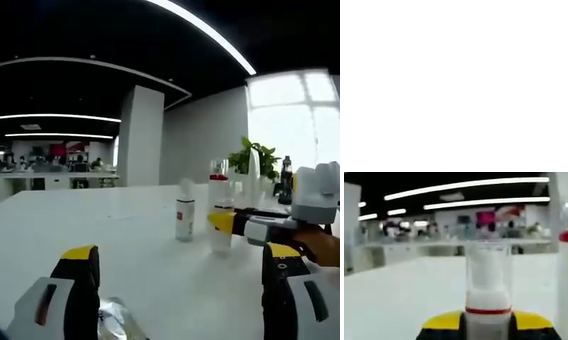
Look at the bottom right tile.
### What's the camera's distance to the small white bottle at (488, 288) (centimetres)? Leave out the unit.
9.5

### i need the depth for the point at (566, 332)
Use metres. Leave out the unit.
0.144

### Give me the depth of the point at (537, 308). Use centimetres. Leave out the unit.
25.9

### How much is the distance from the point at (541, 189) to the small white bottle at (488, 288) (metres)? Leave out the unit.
4.936

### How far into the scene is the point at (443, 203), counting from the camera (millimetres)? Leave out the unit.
4686

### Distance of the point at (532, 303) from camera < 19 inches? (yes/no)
yes

